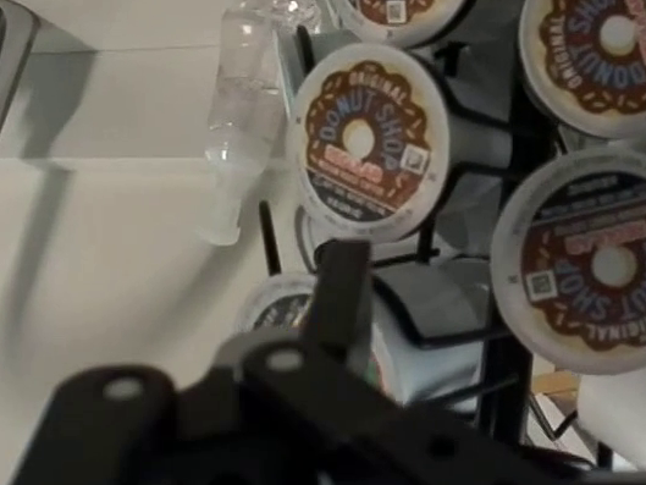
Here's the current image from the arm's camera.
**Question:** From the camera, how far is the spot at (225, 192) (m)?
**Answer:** 0.622 m.

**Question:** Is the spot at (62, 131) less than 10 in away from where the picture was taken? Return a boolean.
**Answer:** False

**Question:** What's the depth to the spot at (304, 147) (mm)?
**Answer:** 238 mm.

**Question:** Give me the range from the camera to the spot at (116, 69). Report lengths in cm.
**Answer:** 77.4 cm.

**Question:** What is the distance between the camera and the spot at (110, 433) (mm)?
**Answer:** 104 mm.

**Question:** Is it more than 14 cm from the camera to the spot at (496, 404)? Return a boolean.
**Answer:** True

